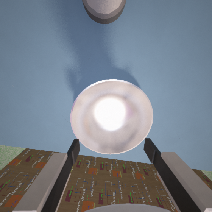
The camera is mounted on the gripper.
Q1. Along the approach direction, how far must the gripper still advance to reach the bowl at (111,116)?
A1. about 11.6 centimetres

